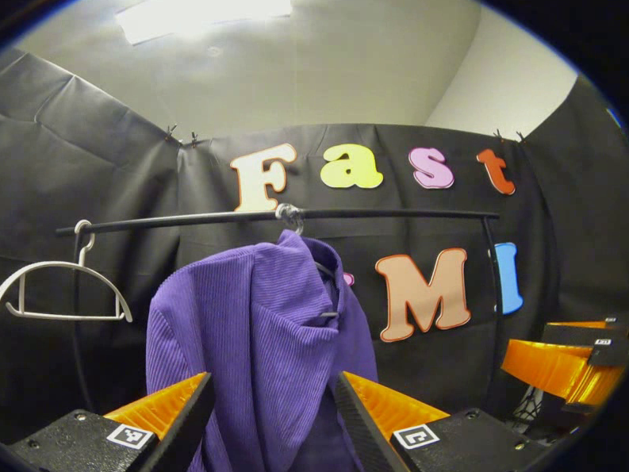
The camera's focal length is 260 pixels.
Which of the spot at <416, 136> and the spot at <127, 275> is at the greater distance from the camera?
spot at <416, 136>

The spot at <269, 171> is how far from the camera (m)? Number only.
0.885

Say how far the spot at <269, 166> is from the spot at <127, 275>. Use m. Number only.
0.650

What is the depth value of the spot at <269, 166> (m)? Number only.
0.908

I'm wondering how far the spot at <416, 136> is from the spot at <251, 220>. Use m. Number only.
0.940

Need depth of the spot at <251, 220> from the camera. Use m. Number only.
0.369

